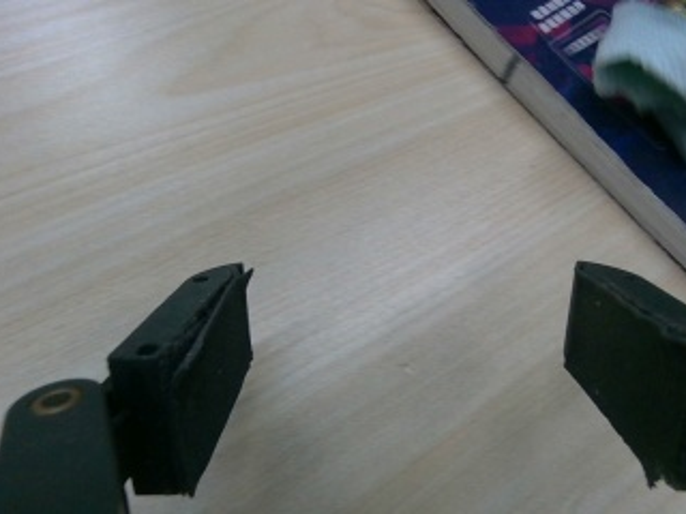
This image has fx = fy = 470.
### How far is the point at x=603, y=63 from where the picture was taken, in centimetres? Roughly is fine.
Around 15 centimetres

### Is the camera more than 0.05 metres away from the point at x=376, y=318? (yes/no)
Yes

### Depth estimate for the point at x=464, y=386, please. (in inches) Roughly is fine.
Around 5 inches

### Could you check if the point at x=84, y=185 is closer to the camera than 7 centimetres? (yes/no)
No

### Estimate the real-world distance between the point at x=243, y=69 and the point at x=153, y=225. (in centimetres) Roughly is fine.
Around 7 centimetres

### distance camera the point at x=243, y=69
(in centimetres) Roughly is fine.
Around 16 centimetres

